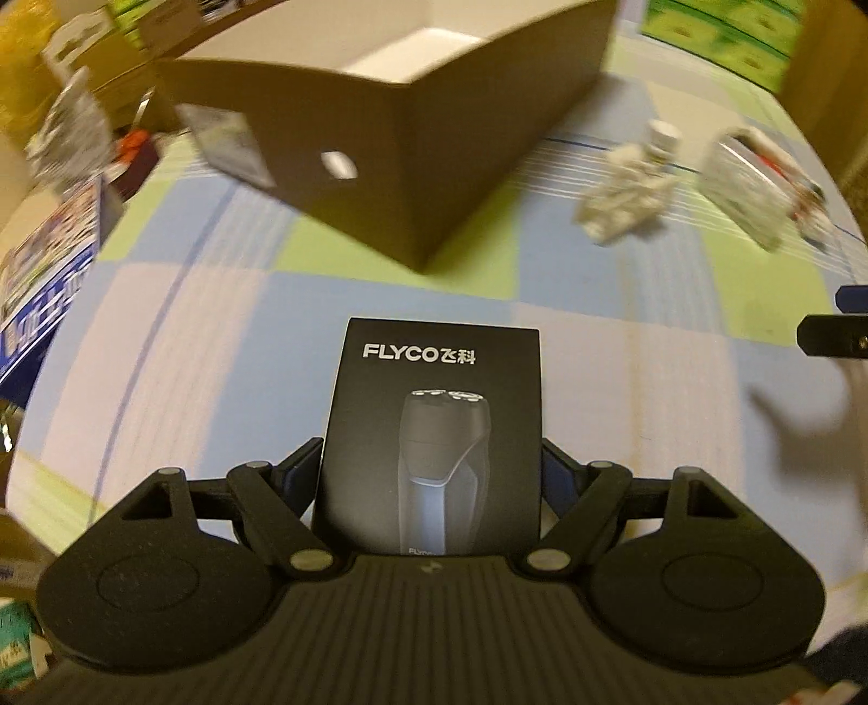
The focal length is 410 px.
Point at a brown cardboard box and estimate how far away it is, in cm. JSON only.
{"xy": [381, 116], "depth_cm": 14.0}
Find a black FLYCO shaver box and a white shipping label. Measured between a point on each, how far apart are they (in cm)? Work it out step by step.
Black FLYCO shaver box: at (432, 451), depth ≈ 13.1 cm
White shipping label: at (227, 143), depth ≈ 23.2 cm
Offset across the image ≈ 22.8 cm
Depth offset = 23.2 − 13.1 = 10.1 cm
Total distance = √(offset across the image² + depth offset²) = √(22.8² + 10.1²) = 24.9 cm
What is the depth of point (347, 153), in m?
0.172
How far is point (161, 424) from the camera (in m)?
0.192
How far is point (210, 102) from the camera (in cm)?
19.8
